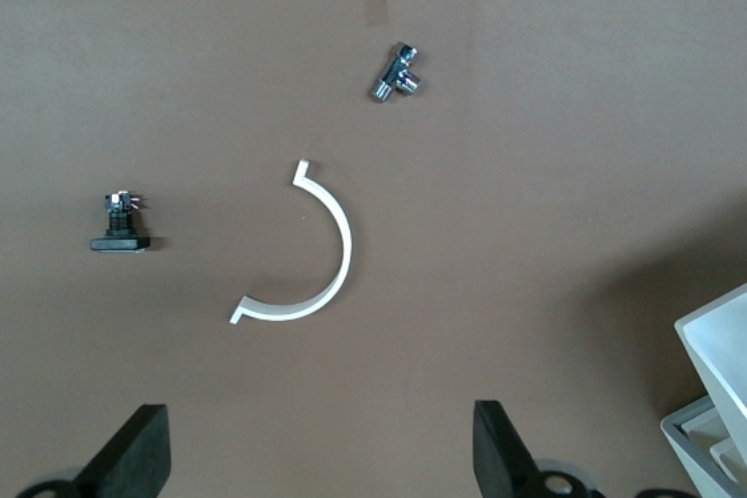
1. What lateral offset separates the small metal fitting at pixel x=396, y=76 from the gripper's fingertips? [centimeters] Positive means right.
4.8
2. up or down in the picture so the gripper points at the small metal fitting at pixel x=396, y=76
up
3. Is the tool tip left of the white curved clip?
No.
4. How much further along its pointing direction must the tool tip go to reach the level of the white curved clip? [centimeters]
39.6
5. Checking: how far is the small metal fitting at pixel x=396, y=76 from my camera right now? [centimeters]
51.1
